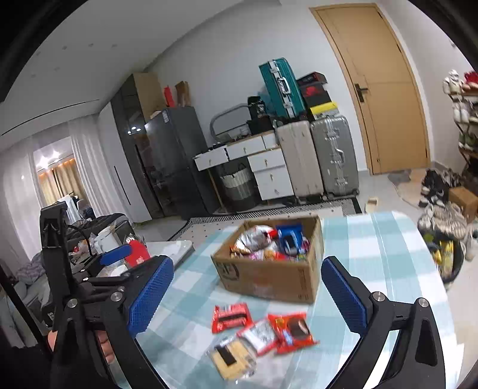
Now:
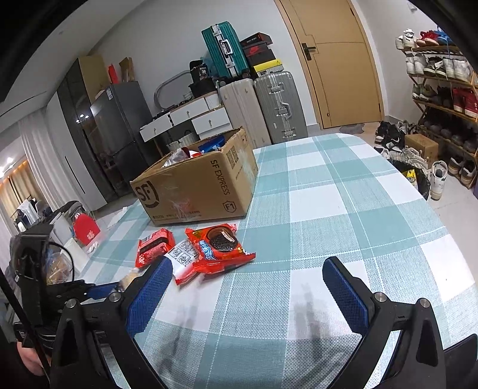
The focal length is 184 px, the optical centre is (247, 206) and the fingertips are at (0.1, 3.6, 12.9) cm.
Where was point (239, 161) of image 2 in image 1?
[316, 258]
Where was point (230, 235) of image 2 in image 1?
[304, 326]
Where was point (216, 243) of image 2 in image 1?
[295, 333]
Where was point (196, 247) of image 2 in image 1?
[279, 333]
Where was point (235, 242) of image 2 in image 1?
[308, 333]
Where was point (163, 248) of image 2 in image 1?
[243, 322]
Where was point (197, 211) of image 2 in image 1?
[273, 294]
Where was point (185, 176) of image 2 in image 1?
[272, 271]
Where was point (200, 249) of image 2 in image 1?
[283, 337]
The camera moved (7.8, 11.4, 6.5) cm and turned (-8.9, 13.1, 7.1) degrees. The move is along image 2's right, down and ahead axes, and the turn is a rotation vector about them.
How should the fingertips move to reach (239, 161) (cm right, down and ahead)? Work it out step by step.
In image 1: (316, 258)
Lens distortion: too large to triangulate
Depth by eye: about 30.4 cm
Right of the camera: about -1.3 cm
Down from the camera: about -7.7 cm
From the fingertips = (right, down, depth) - fingertips = (-1.3, -7.7, 30.4) - (0.1, 3.6, 12.9) = (-1.4, -11.3, 17.5) cm
Between the fingers? no
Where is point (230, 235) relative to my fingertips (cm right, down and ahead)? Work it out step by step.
In image 1: (304, 326)
Lens distortion: too large to triangulate
Depth by eye: about 23.3 cm
Right of the camera = (x - centre x) * depth / focal length = (230 - 247) * 23.3 / 184 = -2.2 cm
Down from the camera = (y - centre y) * depth / focal length = (235 - 206) * 23.3 / 184 = 3.7 cm
From the fingertips = (right, down, depth) - fingertips = (-2.2, 3.7, 23.3) - (0.1, 3.6, 12.9) = (-2.3, 0.1, 10.4) cm
Between the fingers? no
